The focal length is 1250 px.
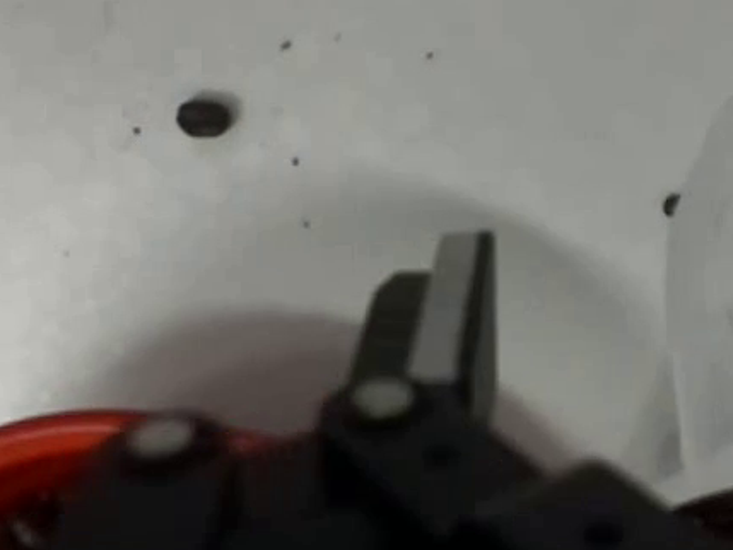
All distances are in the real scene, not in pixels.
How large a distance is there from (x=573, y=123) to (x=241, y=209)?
7.4cm

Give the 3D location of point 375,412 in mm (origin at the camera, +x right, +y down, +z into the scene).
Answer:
(1, 12, 117)

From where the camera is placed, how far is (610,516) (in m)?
0.096

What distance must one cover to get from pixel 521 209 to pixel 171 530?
0.507 ft

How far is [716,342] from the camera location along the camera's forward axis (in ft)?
0.794

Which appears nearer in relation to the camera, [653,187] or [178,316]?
[653,187]

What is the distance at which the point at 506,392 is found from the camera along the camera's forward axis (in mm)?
262

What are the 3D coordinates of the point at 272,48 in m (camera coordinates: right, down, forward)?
(-0.019, -0.046, 0.258)

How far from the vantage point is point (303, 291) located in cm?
27.1

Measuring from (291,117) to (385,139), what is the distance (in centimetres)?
2.0

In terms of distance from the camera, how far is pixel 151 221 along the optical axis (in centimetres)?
27.9

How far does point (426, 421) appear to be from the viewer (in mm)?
118

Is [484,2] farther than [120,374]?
No

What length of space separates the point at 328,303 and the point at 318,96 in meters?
0.044

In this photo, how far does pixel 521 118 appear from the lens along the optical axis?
24.4cm

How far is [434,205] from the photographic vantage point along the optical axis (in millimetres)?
256

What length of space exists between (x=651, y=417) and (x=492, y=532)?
0.166 meters

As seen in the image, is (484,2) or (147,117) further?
(147,117)

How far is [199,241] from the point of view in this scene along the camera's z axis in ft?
0.907

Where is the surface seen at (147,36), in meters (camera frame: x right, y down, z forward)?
(-0.044, -0.049, 0.266)

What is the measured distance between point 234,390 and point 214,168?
1.94 inches
